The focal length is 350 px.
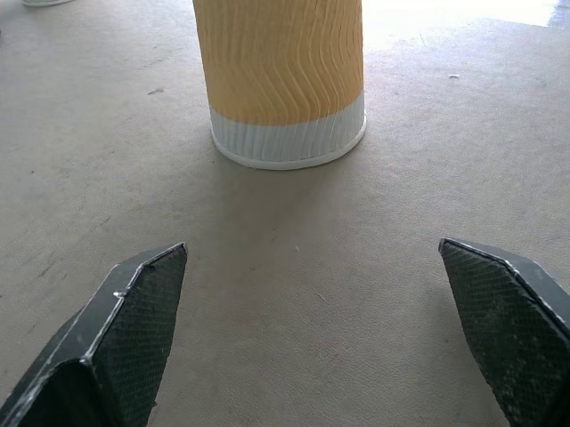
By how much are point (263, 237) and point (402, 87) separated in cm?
11.8

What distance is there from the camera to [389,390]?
0.089m

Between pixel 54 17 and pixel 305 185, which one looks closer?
pixel 305 185

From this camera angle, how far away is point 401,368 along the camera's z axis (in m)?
0.093

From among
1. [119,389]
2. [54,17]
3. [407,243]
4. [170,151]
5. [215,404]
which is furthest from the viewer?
[54,17]

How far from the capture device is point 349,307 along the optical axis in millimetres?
106

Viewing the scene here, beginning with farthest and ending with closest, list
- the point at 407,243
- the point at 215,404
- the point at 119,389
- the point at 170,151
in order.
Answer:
the point at 170,151 → the point at 407,243 → the point at 215,404 → the point at 119,389

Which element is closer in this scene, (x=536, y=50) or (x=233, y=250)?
(x=233, y=250)

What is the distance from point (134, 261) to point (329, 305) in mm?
57

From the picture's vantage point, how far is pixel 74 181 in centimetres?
15.9

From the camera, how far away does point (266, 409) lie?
8.9 cm

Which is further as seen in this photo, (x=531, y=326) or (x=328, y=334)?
(x=328, y=334)

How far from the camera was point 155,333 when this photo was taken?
0.253 feet

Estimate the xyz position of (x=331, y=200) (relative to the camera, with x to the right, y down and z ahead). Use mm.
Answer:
(20, -5, 136)

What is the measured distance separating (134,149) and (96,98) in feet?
0.211

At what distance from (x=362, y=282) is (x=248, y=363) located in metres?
0.042

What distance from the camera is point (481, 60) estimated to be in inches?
7.75

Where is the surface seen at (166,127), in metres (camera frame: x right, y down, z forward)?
(-0.057, -0.043, 0.182)

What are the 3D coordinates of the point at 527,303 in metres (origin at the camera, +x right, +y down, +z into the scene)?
(0.046, 0.017, 0.065)

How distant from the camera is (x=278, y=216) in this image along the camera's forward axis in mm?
133

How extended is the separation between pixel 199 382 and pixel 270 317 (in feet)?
0.085

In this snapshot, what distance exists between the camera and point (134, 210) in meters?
0.143

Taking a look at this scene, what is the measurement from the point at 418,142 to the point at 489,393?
0.101 m
